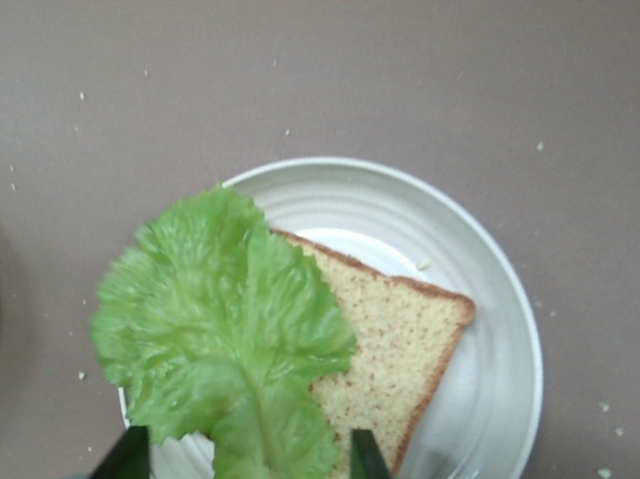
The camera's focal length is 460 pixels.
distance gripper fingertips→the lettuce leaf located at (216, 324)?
0.061 m.

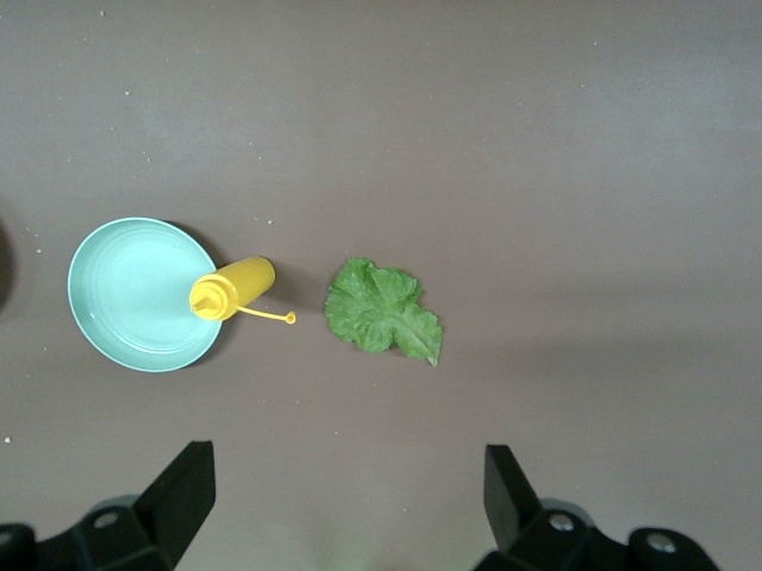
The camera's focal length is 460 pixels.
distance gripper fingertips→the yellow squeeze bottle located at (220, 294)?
0.312 m.

